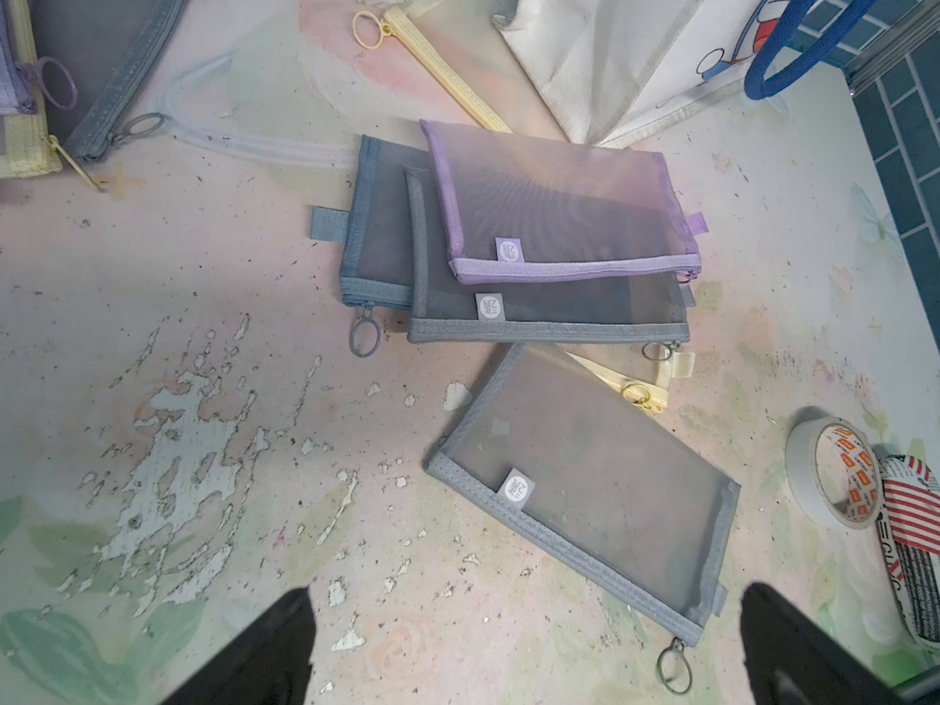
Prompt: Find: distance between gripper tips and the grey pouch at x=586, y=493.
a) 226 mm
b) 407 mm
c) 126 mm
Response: a)

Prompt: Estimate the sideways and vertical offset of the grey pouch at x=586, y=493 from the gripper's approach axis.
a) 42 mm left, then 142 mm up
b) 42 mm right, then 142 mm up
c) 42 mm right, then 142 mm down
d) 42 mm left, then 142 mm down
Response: c)

